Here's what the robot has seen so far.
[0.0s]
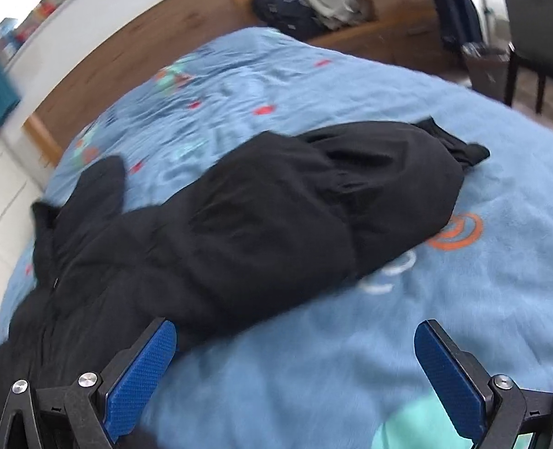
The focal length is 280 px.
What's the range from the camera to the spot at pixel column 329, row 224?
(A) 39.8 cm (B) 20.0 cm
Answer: B
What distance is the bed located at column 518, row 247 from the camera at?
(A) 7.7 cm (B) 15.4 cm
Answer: B
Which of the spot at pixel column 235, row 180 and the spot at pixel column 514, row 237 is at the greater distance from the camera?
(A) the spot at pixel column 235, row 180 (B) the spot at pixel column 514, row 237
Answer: A
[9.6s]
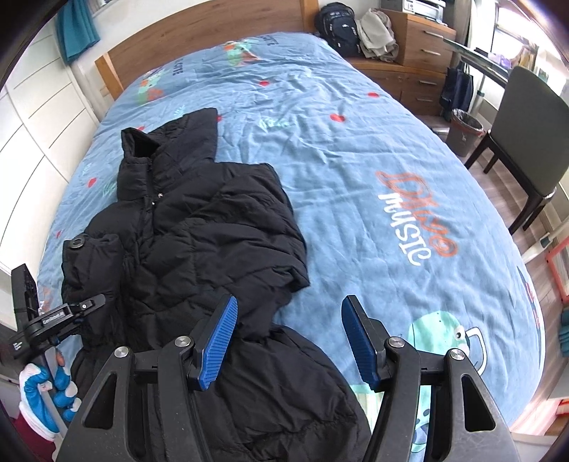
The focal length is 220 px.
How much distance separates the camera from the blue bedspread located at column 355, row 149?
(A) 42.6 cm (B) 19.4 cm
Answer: A
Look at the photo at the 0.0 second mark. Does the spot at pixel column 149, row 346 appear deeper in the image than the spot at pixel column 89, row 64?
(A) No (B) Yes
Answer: A
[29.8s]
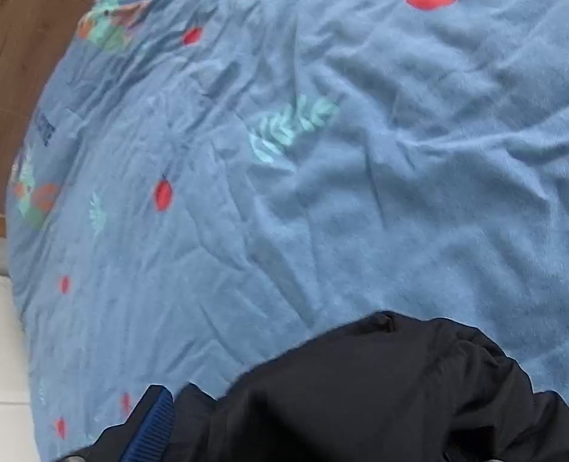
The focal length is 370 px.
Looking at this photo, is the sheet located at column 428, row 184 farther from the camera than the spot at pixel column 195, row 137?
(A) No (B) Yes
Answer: A
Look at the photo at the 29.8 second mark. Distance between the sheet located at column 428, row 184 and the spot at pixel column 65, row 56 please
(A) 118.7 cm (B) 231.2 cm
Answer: A
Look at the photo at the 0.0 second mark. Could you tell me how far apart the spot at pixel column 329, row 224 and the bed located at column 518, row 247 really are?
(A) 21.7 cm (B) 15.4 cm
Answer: B
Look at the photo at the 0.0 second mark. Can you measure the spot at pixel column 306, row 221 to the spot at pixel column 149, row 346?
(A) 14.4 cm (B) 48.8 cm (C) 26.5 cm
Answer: A
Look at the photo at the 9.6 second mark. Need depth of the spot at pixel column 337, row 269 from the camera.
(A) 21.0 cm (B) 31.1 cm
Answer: B
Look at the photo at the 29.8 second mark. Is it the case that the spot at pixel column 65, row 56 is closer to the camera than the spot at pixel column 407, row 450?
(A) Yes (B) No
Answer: B
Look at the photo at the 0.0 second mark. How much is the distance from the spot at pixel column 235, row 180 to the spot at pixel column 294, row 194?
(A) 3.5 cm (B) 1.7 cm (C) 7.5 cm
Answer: C
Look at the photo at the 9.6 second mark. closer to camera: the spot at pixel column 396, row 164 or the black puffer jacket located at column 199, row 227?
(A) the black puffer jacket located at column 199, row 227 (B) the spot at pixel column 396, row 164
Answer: A
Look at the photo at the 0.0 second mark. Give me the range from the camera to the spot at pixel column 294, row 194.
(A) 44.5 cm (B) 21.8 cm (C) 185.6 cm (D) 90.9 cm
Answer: B
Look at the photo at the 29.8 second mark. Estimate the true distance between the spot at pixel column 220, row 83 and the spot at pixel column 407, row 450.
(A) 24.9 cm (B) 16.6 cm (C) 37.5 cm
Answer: C
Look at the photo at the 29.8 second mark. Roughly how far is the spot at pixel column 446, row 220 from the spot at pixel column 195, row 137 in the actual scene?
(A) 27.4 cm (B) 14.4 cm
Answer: A
